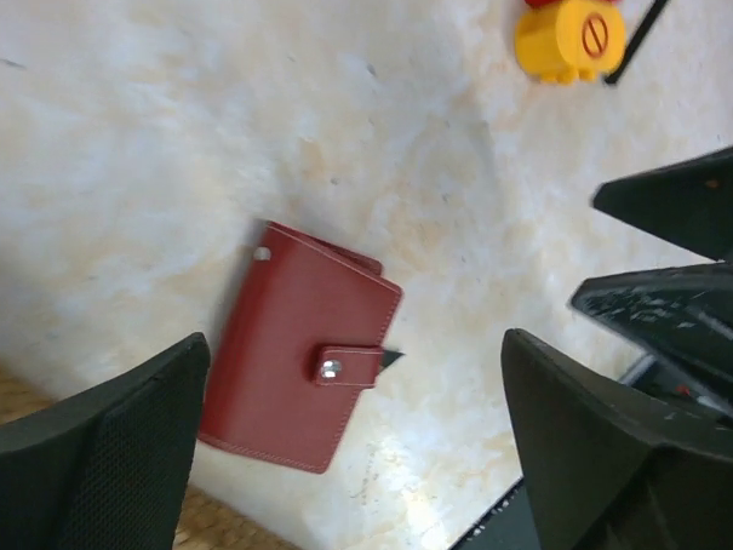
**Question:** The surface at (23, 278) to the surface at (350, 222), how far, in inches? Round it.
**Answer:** about 6 in

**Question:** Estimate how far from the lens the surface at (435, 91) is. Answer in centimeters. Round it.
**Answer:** about 29 cm

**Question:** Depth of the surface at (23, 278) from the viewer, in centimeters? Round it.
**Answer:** about 20 cm

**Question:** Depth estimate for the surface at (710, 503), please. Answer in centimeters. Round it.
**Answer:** about 6 cm

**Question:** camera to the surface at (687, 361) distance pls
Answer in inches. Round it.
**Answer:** about 7 in

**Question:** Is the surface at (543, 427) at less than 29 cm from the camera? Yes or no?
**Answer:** yes

